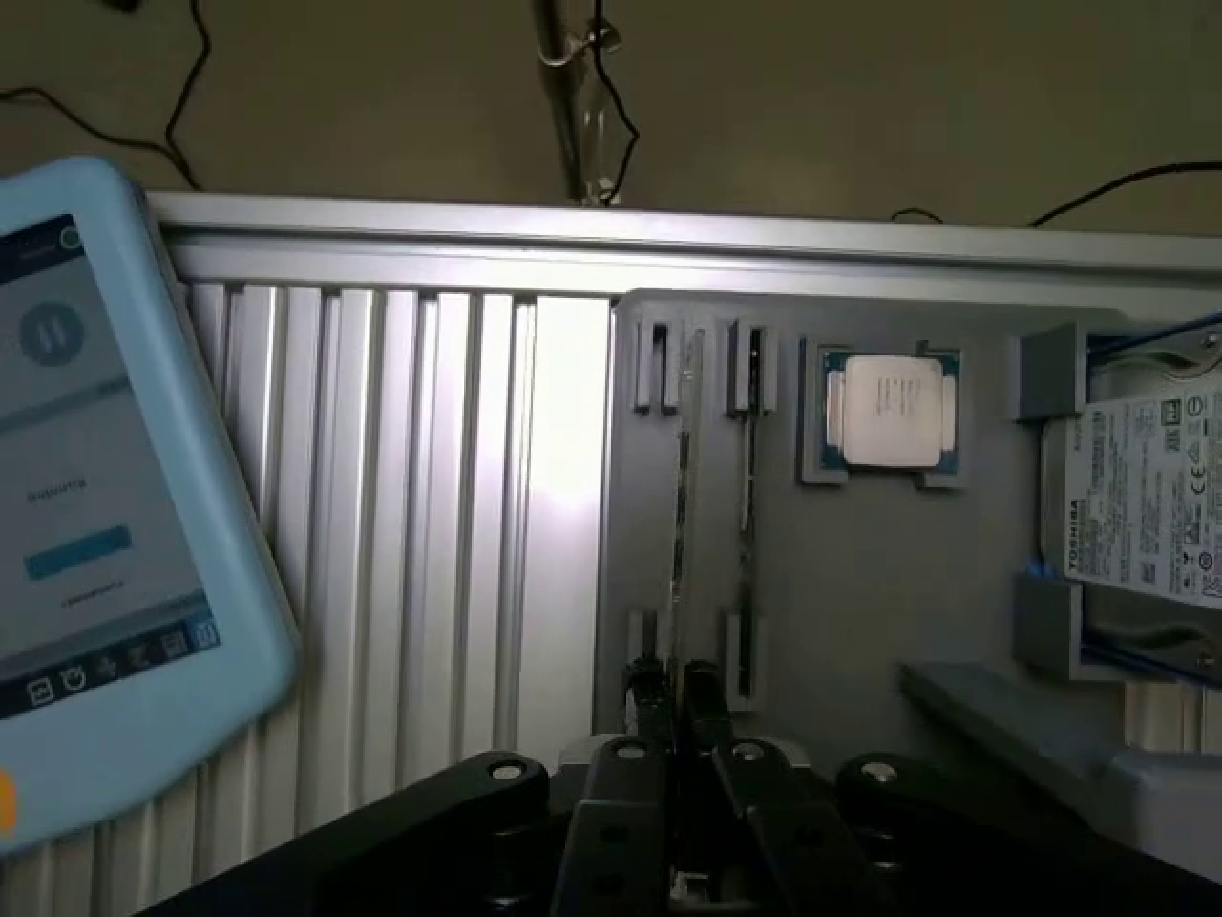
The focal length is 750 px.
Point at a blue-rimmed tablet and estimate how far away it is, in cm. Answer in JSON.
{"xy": [98, 518], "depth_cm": 26.5}
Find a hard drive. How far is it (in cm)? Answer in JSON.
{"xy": [1156, 497], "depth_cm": 22.4}
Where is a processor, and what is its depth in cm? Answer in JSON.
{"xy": [890, 409], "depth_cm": 28.1}
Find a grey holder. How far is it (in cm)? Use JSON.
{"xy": [900, 574], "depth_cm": 29.3}
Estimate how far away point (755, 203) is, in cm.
117.4
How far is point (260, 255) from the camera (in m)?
0.30
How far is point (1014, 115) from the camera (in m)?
1.19
